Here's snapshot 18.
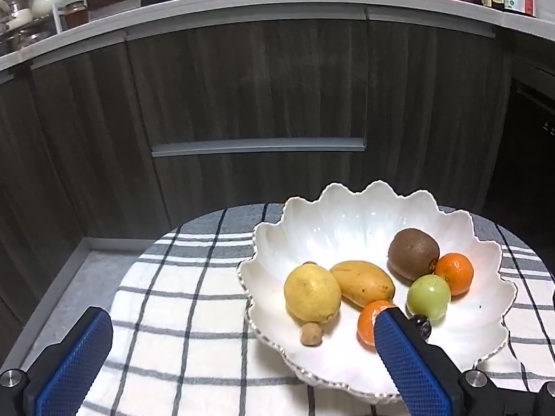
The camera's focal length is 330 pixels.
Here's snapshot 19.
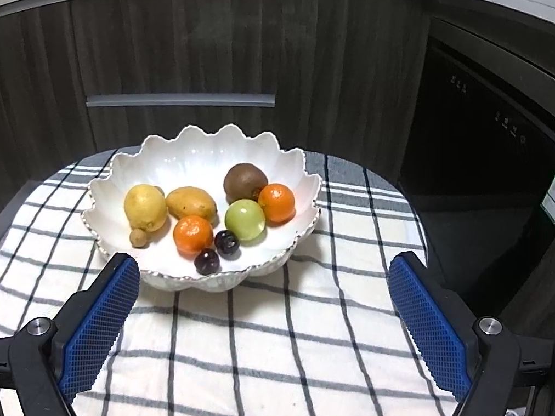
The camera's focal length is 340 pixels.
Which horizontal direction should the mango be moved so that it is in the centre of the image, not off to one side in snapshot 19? Right
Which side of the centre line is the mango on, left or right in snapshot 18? Right
